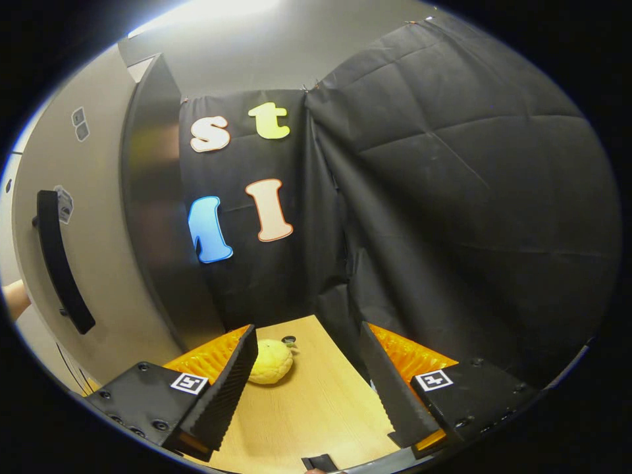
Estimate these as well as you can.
Checking: how far is the spot at (160, 218) from my camera right now? Give it in cm. 35.4 cm
Checking: how far is the spot at (342, 283) from my camera right now? Give it in cm. 98.0 cm
With the spot at (135, 268) as zero, what's the depth of the spot at (334, 135)? Give it in cm. 58.5 cm
Tell me how far it is between the spot at (201, 230) and the spot at (342, 283). Give it in cm. 69.4 cm
From the camera, how far is the spot at (319, 163)? Give it in cm. 95.8 cm
Which one is deeper in the image, the spot at (167, 277) or the spot at (201, 230)? the spot at (201, 230)
